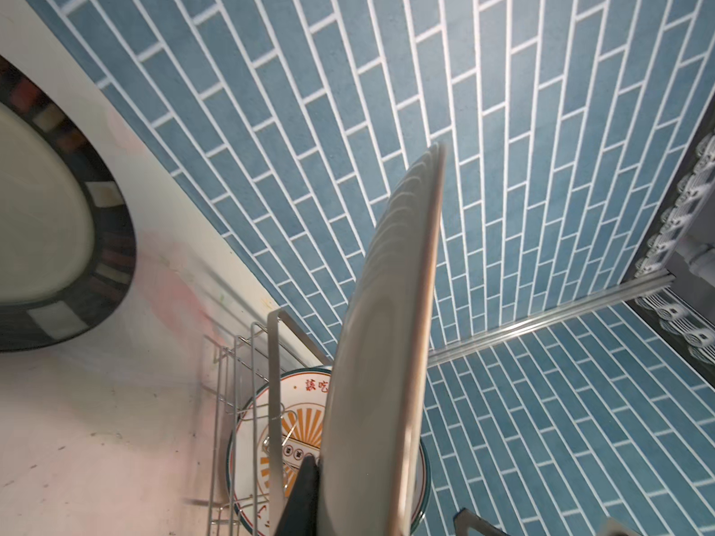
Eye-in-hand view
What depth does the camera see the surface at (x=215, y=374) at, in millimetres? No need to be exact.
368 mm
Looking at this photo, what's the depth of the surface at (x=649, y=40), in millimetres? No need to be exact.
495 mm
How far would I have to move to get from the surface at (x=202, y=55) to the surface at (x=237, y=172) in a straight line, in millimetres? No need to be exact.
147 mm
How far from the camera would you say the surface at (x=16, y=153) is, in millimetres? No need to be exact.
222 mm
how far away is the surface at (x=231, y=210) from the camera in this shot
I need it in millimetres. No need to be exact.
527 mm
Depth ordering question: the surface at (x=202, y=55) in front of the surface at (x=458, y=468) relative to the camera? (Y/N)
Y
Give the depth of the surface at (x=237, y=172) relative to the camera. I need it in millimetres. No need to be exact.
489 mm
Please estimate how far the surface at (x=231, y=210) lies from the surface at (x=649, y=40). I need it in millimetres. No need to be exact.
670 mm
